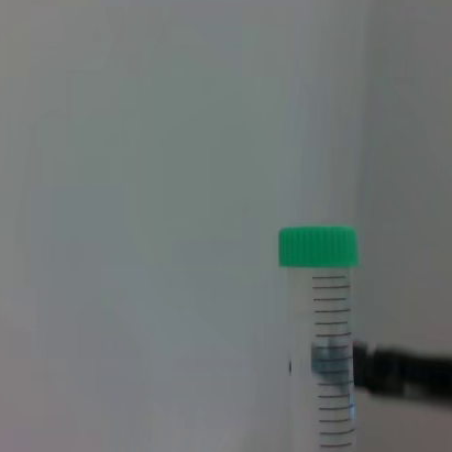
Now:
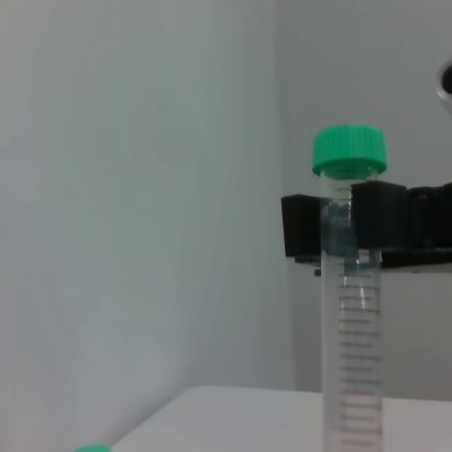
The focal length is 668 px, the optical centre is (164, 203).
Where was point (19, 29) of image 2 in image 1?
[145, 146]
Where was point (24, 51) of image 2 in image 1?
[147, 165]
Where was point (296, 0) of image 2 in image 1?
[383, 115]
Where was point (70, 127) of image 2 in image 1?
[177, 231]
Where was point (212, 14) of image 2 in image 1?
[306, 128]
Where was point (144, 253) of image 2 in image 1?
[226, 350]
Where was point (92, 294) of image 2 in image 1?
[179, 386]
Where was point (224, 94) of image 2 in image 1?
[310, 200]
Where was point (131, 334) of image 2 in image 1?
[208, 427]
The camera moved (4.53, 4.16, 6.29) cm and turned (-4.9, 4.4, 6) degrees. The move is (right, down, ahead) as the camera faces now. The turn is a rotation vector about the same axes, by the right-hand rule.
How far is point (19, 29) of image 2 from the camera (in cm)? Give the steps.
Same point in image 1: (145, 146)
Lens distortion: small
With the camera's turn undone = (145, 146) rotated by (4.9, -4.4, -6) degrees = (84, 93)
Shift in x = 84 - 19 = 65 px
Pixels from centre = 84 - 164 = -80 px
Depth = (focal length × move right - pixels from centre × move ahead) / shift = (668 × 4.53 - (-80) × 6.29) / 65 = (3026.04 - (-503.2)) / 65 = 3529.24 / 65 = 54.3 cm
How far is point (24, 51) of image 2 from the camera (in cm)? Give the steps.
Same point in image 1: (147, 165)
Lens distortion: small
With the camera's turn undone = (147, 165) rotated by (4.9, -4.4, -6) degrees = (88, 112)
Shift in x = 88 - 24 = 64 px
Pixels from centre = 88 - 164 = -76 px
Depth = (focal length × move right - pixels from centre × move ahead) / shift = (668 × 4.53 - (-76) × 6.29) / 64 = (3026.04 - (-478.04)) / 64 = 3504.08 / 64 = 54.8 cm
